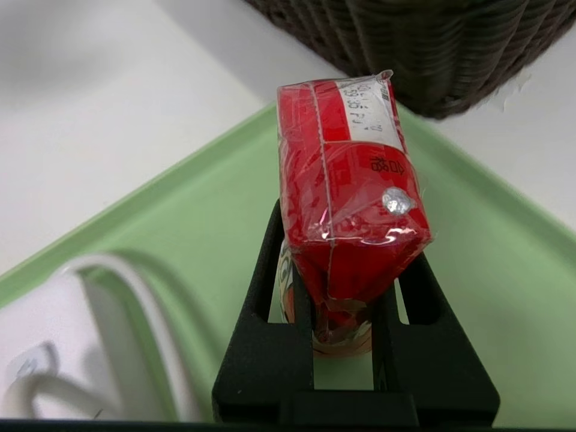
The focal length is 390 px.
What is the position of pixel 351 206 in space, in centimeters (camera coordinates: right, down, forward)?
(1.1, -0.2, 7.0)

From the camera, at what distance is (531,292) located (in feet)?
0.479

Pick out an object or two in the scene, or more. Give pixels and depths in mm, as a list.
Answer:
- white power strip (60, 335): 139 mm
- red drink carton (349, 198): 71 mm

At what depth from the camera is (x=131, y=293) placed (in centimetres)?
17.4

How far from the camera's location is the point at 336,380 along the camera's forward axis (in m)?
0.135

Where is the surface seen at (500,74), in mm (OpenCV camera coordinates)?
(100, -67, 181)

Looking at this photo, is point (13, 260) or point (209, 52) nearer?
point (13, 260)

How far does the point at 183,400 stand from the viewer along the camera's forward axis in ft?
0.405

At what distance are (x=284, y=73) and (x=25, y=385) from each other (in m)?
0.199

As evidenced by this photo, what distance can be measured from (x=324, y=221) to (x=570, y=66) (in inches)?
8.27

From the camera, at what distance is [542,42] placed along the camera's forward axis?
0.188 meters

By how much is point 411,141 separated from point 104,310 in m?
0.156

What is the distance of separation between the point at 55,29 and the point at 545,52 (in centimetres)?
34.9

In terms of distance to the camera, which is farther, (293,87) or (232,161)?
(232,161)

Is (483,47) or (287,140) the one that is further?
(483,47)

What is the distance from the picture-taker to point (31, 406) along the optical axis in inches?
4.71

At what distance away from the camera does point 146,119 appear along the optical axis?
0.240 metres

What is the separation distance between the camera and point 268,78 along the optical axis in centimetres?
23.9
